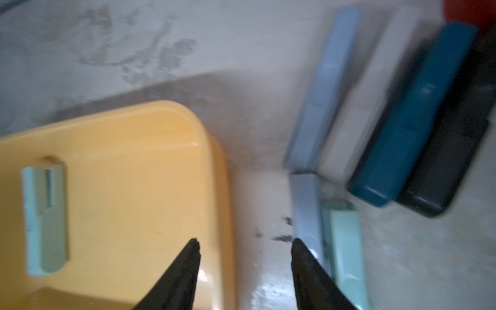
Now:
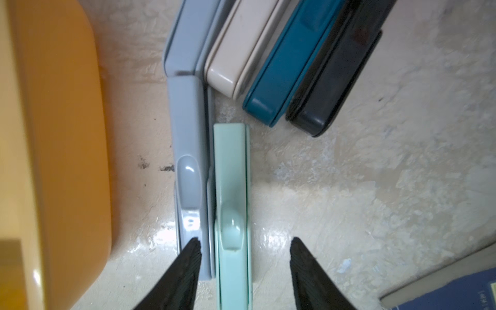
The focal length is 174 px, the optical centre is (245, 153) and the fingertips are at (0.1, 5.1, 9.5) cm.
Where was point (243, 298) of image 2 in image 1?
out of view
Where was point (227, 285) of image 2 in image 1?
out of view
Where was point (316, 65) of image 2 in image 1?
[423, 156]
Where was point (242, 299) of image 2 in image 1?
out of view
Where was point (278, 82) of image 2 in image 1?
[387, 173]
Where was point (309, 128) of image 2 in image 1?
[424, 211]
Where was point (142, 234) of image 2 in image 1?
[257, 297]
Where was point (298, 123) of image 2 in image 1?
[412, 206]
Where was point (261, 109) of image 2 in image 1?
[372, 196]
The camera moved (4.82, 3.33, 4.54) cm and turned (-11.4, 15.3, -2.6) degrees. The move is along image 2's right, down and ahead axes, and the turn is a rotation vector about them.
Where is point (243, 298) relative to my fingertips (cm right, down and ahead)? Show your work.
Same point in image 1: out of view, so can't triangulate
Depth ≈ 12.8 cm
Right of the camera ≈ -0.1 cm
Down from the camera ≈ 9.9 cm
From the fingertips = (right, down, depth) − fingertips = (-0.1, 9.9, 12.8) − (0.1, 5.1, 9.5) = (-0.2, 4.8, 3.3) cm
Between the fingers? no
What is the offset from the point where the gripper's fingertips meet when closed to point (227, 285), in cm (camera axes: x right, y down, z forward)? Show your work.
Same point in image 1: out of view, so can't triangulate
Depth ≈ 12.7 cm
Right of the camera ≈ -1.3 cm
Down from the camera ≈ 9.0 cm
From the fingertips = (right, down, depth) − fingertips = (-1.3, 9.0, 12.7) − (0.1, 5.1, 9.5) = (-1.4, 3.9, 3.2) cm
Between the fingers? no
